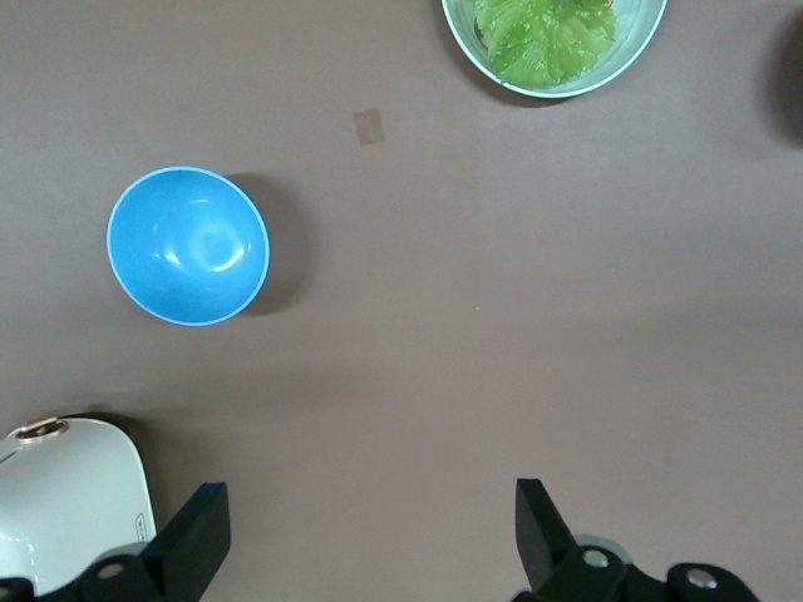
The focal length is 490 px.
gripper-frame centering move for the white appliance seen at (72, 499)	left: 25.8 centimeters / down: 11.3 centimeters
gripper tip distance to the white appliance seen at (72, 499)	35.4 centimeters
